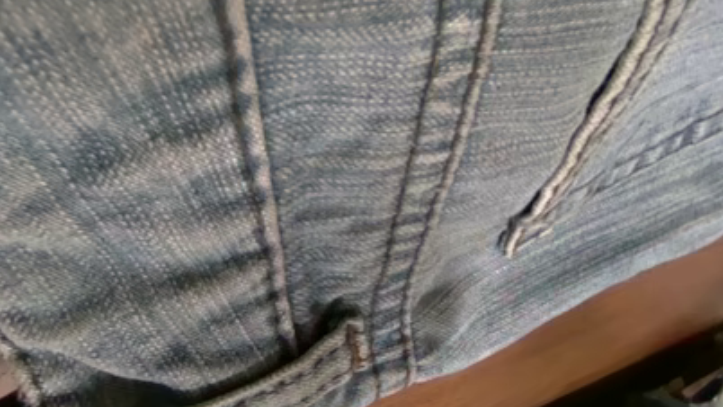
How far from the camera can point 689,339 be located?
0.430m

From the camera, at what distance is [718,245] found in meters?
0.269

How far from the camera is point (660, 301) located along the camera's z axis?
0.293m

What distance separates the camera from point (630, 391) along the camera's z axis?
0.397 m

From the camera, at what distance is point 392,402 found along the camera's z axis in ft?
0.641

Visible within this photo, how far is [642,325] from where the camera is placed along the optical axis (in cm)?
31.2

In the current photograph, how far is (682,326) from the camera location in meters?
0.379

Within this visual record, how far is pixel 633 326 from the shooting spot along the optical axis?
303 millimetres
